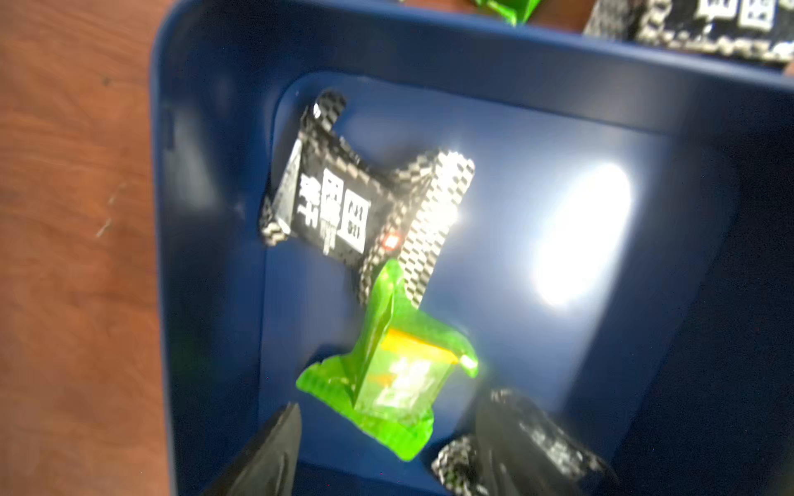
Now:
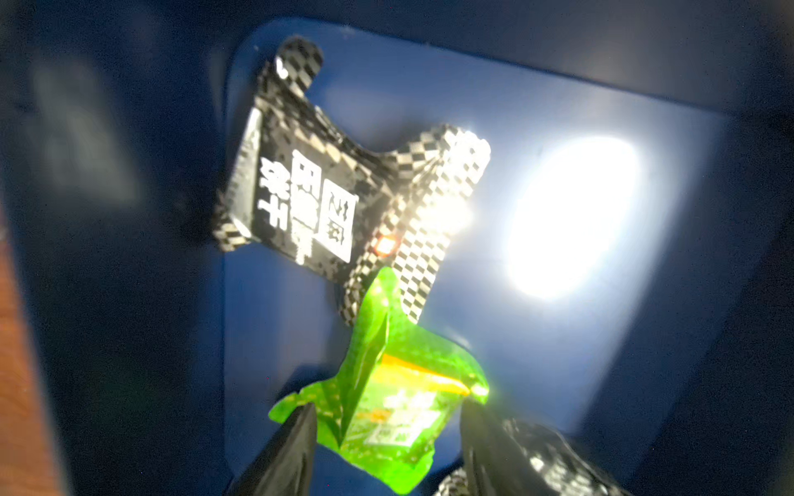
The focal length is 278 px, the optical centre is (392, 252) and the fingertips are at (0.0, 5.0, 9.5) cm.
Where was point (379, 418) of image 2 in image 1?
[385, 381]
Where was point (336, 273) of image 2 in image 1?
[353, 262]
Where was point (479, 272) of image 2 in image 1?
[470, 266]
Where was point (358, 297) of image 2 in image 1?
[370, 282]
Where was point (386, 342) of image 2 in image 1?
[391, 318]
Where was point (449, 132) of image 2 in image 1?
[442, 154]
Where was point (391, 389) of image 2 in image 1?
[394, 356]
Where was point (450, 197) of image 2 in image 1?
[444, 204]
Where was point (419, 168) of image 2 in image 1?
[416, 181]
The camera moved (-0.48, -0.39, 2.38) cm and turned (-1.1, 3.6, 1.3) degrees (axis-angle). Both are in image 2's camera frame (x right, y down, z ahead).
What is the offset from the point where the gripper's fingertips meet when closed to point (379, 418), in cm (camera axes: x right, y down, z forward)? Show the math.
Match in image 1: (385, 381)
Lens distortion: small
With the camera's turn undone = (385, 381) rotated by (1.1, -3.6, -1.3) degrees = (370, 375)
Parallax in y = 375 - 418 = -43 px
Pixels from centre = 375 - 252 = 123 px
Depth = (focal length × move down - pixels from centre × move ahead) / parallax = (278 × (-0.39) - 123 × 2.38) / (-43) = (-108.42 - 292.74) / (-43) = -401.16 / (-43) = 9.3 cm
Right of the camera ≈ -0.4 cm
Down from the camera ≈ 5.2 cm
From the fingertips = (right, down, depth) - fingertips = (-0.4, 5.2, 9.3) - (0.0, 5.0, 9.5) = (-0.4, 0.2, -0.2) cm
Between the fingers? yes
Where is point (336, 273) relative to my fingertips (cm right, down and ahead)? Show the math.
Match in image 1: (353, 262)
Lens distortion: small
With the camera's turn undone = (353, 262) rotated by (1.1, -3.6, -1.3) degrees = (335, 258)
Parallax in y = 258 - 273 = -15 px
Pixels from centre = 258 - 252 = 6 px
Depth = (focal length × move down - pixels from centre × move ahead) / parallax = (278 × (-0.39) - 6 × 2.38) / (-15) = (-108.42 - 14.28) / (-15) = -122.7 / (-15) = 8.2 cm
Right of the camera = (x - centre x) × depth / focal length = (336 - 392) × 8.2 / 278 = -1.7 cm
Down from the camera = (y - centre y) × depth / focal length = (273 - 252) × 8.2 / 278 = 0.6 cm
From the fingertips = (right, down, depth) - fingertips = (-1.7, 0.6, 8.2) - (0.0, 5.0, 9.5) = (-1.7, -4.4, -1.3) cm
Between the fingers? no
